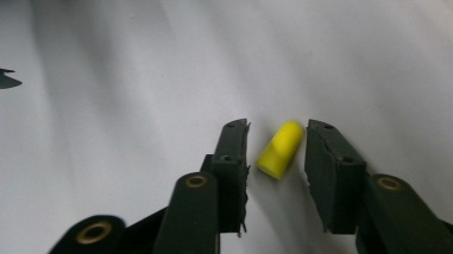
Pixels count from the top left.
the small yellow foam-like cylinder @ (280, 150) grasp width: 0.011 m
the small yellow foam-like cylinder @ (280, 150) z distance from camera: 0.104 m
length of the small yellow foam-like cylinder @ (280, 150): 0.025 m
